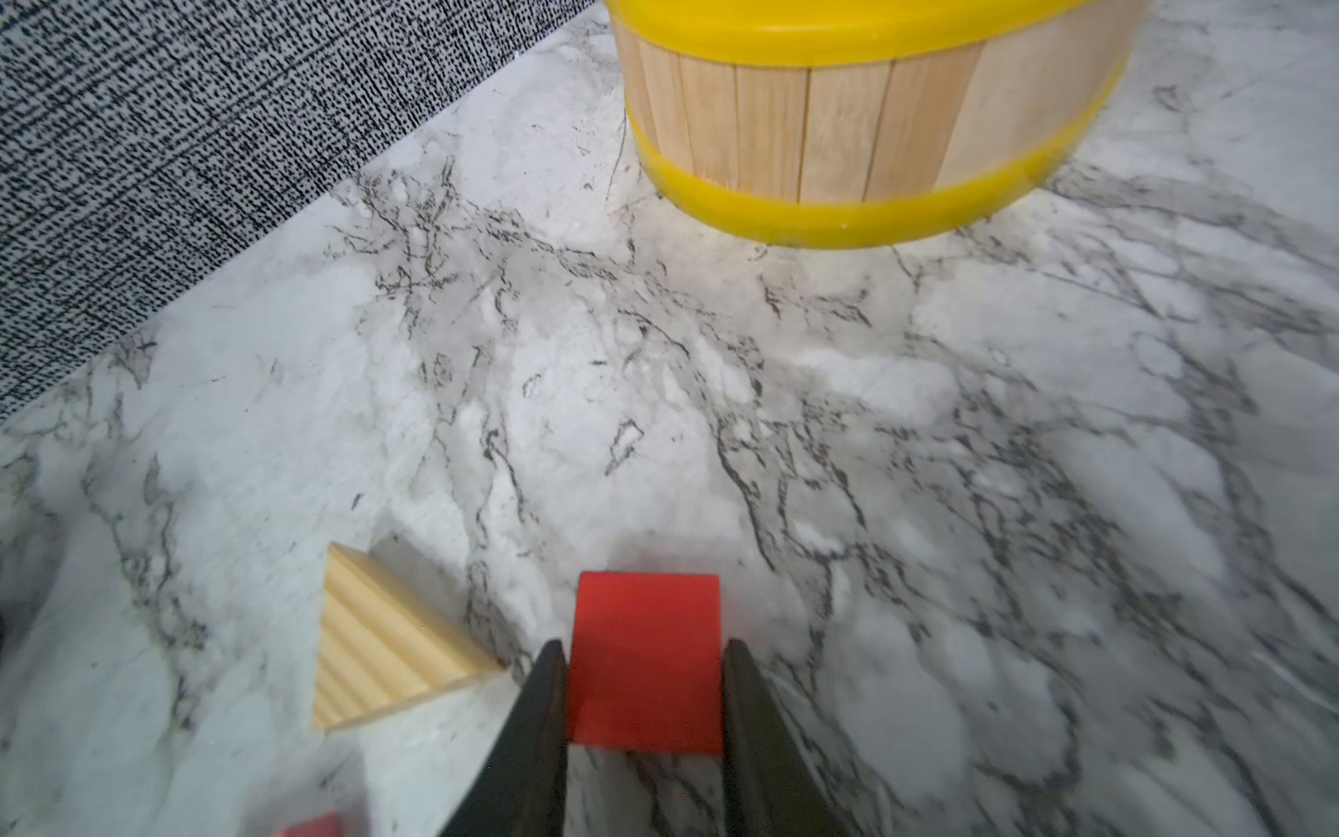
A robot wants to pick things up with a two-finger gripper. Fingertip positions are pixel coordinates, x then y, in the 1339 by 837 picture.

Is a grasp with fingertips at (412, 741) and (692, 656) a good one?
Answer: No

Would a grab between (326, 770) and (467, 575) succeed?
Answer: Yes

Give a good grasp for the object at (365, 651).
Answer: [[316, 774], [455, 557]]

